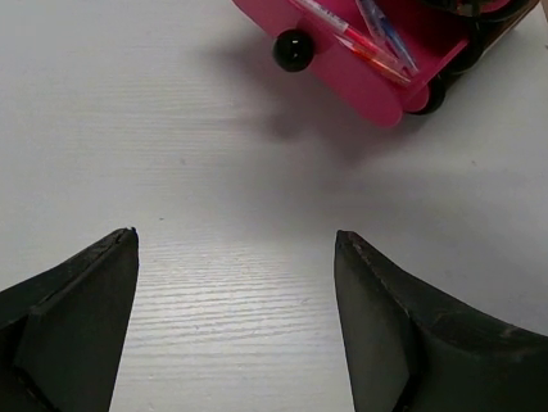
Prompt: What's the 3D distance point column 152, row 203 to point column 140, row 327? No need to be exact.
Response: About 9 centimetres

Prompt: Judge whether point column 140, row 327 lies more than 16 centimetres away from the camera. Answer yes or no.
Response: Yes

Prompt: From the camera's point of view, is point column 177, row 339 or point column 424, row 188 farther away?
Response: Point column 424, row 188

Prompt: For this image, determine the depth of point column 223, row 81. No need to be exact.
Response: About 44 centimetres

